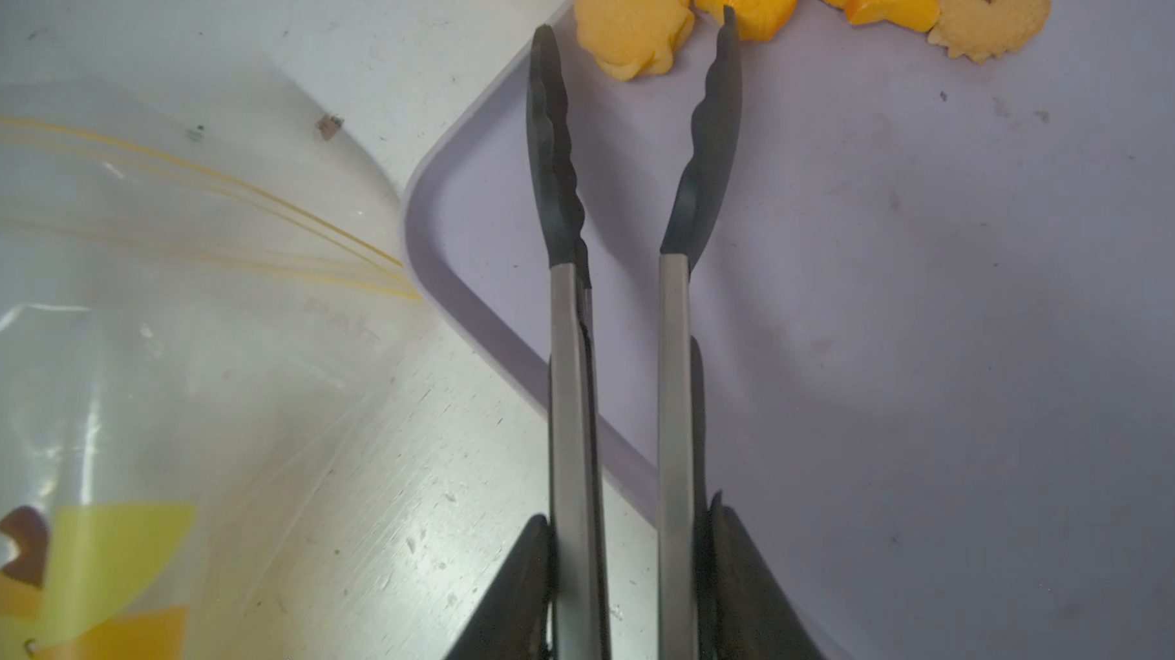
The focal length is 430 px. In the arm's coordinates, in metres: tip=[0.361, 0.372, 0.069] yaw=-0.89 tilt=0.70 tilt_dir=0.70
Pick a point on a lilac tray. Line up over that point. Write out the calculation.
Lilac tray: pixel (945, 274)
Where the gripper would land: (586, 530)
Error right in the image ~ 0.125 m
Error up in the image ~ 0.066 m
Image right, in the arm's axes = (cos(yaw), sin(yaw)) = (cos(-0.89), sin(-0.89)) = (0.629, -0.777)
Image up, in the arm's axes = (-sin(yaw), cos(yaw)) = (0.777, 0.629)
Move = error right * image right + error up * image up = 0.125 * (0.629, -0.777) + 0.066 * (0.777, 0.629) = (0.130, -0.056) m
Goal = tip + move = (0.361, 0.372) + (0.130, -0.056) = (0.491, 0.316) m
Distance to move = sqrt(0.130**2 + (-0.056)**2) = 0.142 m
Already lined up (within 0.02 m)? 0.142 >= 0.02, so no
